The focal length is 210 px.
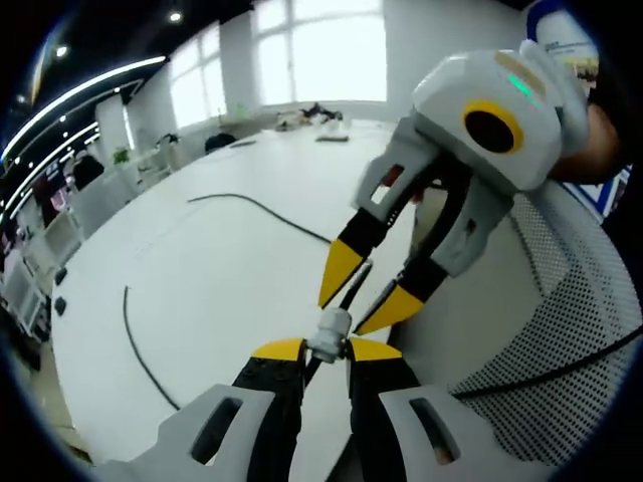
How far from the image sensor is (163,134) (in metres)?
2.887

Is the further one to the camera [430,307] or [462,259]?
[430,307]

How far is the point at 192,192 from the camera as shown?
0.649 metres

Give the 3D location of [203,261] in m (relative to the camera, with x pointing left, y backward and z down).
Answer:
(0.238, -0.368, 0.037)

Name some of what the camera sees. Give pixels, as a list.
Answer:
- small white cable gland [330, 328]

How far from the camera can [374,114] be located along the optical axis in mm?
1898

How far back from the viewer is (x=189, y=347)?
231 mm

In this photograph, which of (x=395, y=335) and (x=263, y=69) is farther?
(x=263, y=69)

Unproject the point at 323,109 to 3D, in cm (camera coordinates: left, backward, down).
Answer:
(1.8, -151.0, -109.6)

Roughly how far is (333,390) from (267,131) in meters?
1.707

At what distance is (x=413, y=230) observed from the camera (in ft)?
1.334

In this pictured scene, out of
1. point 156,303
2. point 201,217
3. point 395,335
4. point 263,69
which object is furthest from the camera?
point 263,69

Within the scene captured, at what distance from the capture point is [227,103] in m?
2.252

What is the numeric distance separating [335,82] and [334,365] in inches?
97.11

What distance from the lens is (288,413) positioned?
0.050 m

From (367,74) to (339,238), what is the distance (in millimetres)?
2361

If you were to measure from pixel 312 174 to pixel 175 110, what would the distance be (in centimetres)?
387.5

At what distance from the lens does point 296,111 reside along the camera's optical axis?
140.6 cm
